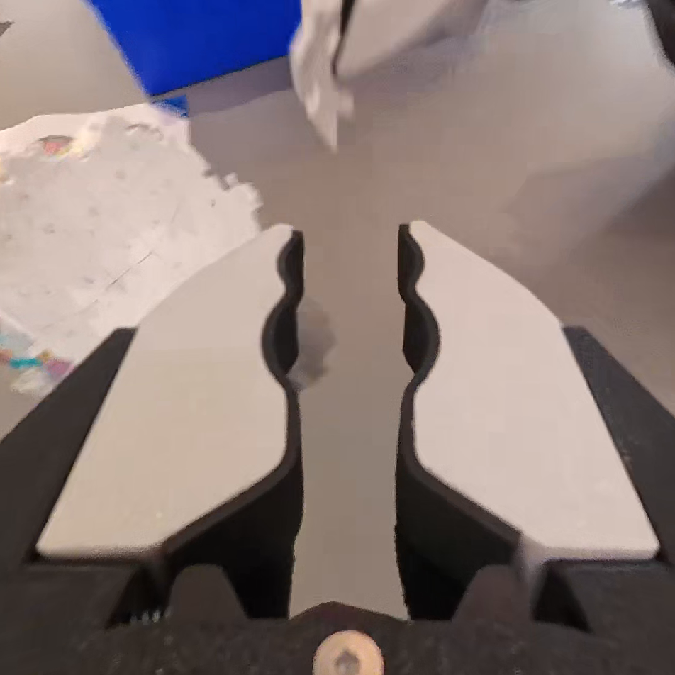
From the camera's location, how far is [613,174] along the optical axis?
1.064 ft

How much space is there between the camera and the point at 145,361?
0.292 feet

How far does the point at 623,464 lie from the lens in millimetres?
73

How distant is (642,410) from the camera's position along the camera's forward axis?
0.079 metres

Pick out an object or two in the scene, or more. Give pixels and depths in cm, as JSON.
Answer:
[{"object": "grey table", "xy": [524, 181], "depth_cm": 33.0}, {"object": "shell", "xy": [74, 240], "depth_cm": 26.7}]

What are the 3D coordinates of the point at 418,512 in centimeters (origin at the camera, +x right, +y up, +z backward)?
(1.0, -2.1, -7.5)

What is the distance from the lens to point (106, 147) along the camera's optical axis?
267 mm

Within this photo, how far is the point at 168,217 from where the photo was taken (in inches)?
11.26

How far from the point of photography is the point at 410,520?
77mm

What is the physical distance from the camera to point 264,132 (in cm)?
37.6
